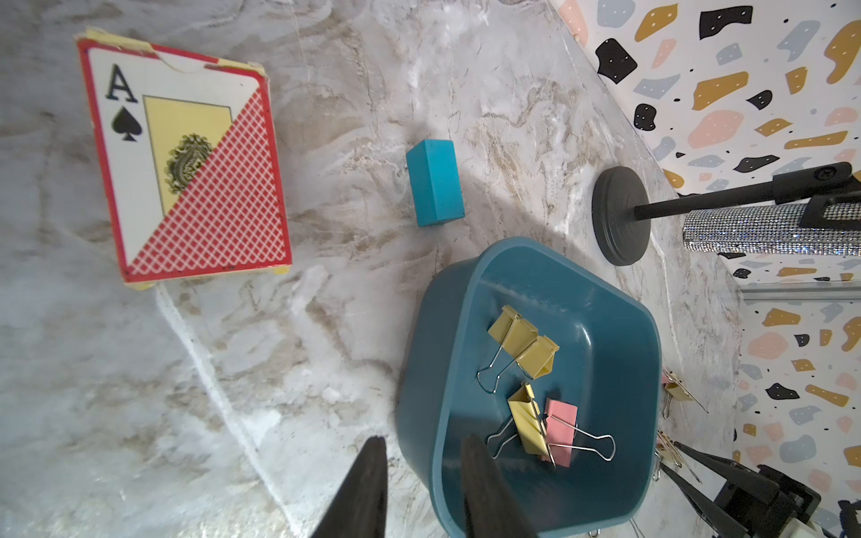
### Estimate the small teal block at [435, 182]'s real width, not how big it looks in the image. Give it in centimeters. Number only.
3

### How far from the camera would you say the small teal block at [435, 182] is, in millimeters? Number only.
199

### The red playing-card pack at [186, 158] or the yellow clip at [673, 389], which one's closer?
red playing-card pack

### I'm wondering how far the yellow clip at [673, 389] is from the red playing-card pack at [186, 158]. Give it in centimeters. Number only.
58

